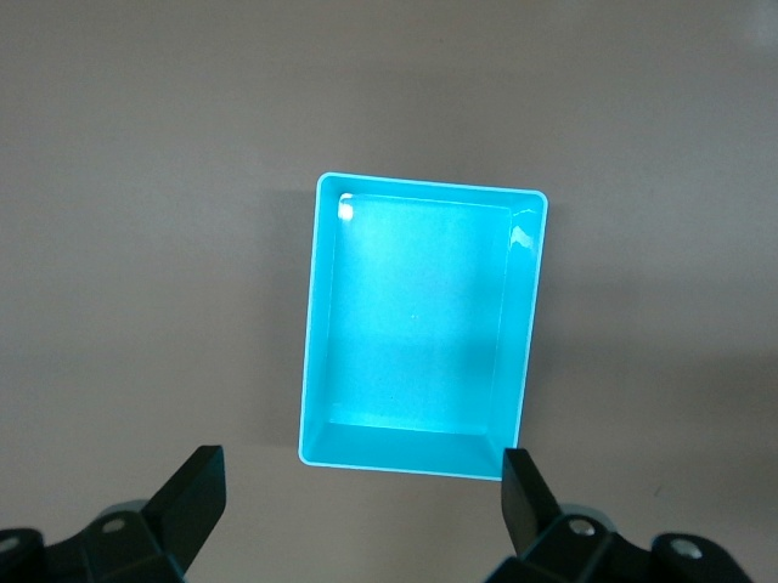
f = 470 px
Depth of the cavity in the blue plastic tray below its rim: 0.094 metres
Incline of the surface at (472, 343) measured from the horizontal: 0°
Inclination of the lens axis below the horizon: 84°
